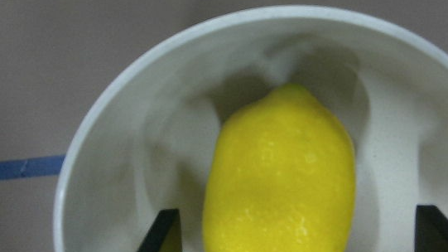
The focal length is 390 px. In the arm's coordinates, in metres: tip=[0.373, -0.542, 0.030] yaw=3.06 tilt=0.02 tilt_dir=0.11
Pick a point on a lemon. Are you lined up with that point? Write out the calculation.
Lemon: at (281, 189)
Where the gripper would land: (295, 215)
Gap right in the picture ≈ -0.005 m
Gap up in the picture ≈ 0.024 m
Picture right, in the arm's axes = (cos(yaw), sin(yaw)) = (cos(3.06), sin(3.06)) = (-0.997, 0.082)
Picture up, in the arm's axes = (-sin(yaw), cos(yaw)) = (-0.082, -0.997)
Move = gap right · picture right + gap up · picture up = -0.005 · (-0.997, 0.082) + 0.024 · (-0.082, -0.997) = (0.003, -0.024) m
Goal = tip + move = (0.373, -0.542) + (0.003, -0.024) = (0.376, -0.566) m
Distance to move = √(0.003² + (-0.024)²) = 0.024 m
Lined up (within 0.02 m)? 0.024 ≥ 0.02, so no
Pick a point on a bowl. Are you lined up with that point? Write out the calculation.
Bowl: at (108, 127)
Where the gripper would land: (295, 215)
Gap right in the picture ≈ -0.062 m
Gap up in the picture ≈ 0.046 m
Picture right, in the arm's axes = (cos(yaw), sin(yaw)) = (cos(3.06), sin(3.06)) = (-0.997, 0.082)
Picture up, in the arm's axes = (-sin(yaw), cos(yaw)) = (-0.082, -0.997)
Move = gap right · picture right + gap up · picture up = -0.062 · (-0.997, 0.082) + 0.046 · (-0.082, -0.997) = (0.058, -0.051) m
Goal = tip + move = (0.373, -0.542) + (0.058, -0.051) = (0.431, -0.593) m
Distance to move = √(0.058² + (-0.051)²) = 0.077 m
Lined up (within 0.02 m)? 0.077 ≥ 0.02, so no
